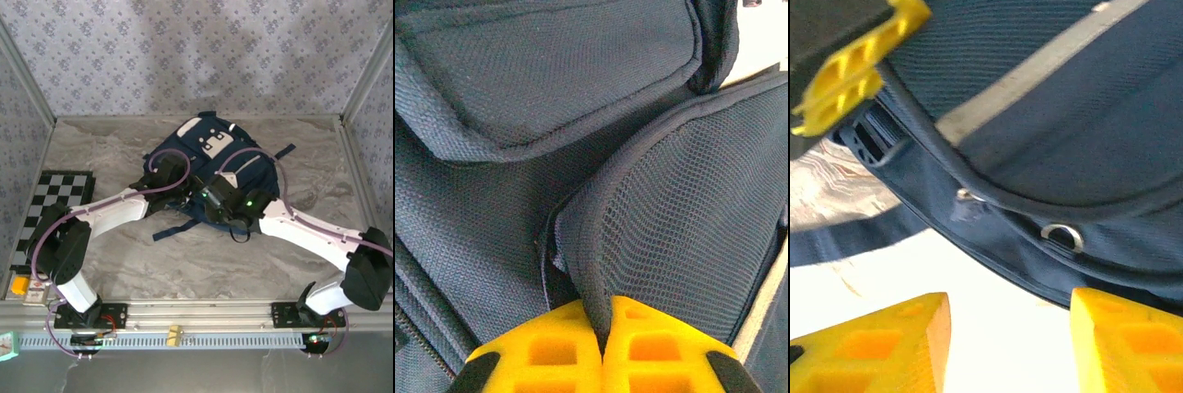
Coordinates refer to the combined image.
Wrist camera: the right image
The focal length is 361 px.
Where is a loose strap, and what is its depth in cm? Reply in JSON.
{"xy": [823, 241], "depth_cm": 25.1}
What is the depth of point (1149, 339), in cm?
7.3
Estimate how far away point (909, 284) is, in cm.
23.9
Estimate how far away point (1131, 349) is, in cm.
6.5
